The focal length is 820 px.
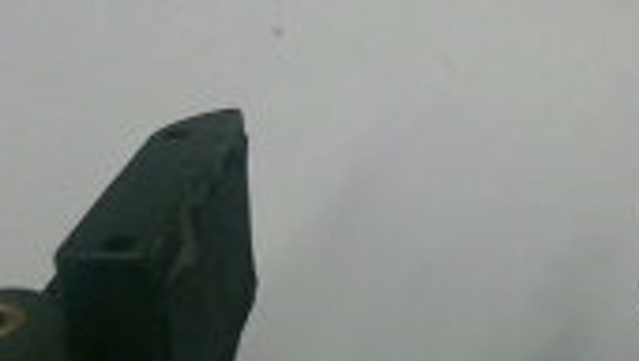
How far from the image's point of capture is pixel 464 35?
0.20m

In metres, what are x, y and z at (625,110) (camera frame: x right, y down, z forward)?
(0.068, -0.015, 0.175)

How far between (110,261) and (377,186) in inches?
4.12

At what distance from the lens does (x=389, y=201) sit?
0.565 ft

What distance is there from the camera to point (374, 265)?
16.3cm

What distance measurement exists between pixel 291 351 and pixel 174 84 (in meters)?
0.08

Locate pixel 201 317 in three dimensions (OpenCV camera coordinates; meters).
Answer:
(-0.012, 0.014, 0.087)

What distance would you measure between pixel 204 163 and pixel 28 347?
1.14 inches

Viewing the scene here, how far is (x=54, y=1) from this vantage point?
23.7 centimetres

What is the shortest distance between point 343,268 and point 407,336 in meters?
0.02

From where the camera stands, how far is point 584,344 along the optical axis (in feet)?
0.47

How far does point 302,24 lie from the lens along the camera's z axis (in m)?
0.21

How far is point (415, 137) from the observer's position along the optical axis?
181 mm

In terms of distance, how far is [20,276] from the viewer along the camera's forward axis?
0.18m

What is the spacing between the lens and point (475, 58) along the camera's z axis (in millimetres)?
193

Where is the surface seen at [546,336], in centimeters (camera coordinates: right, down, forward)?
(4.2, 2.9, 14.6)

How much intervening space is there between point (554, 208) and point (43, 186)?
0.377ft
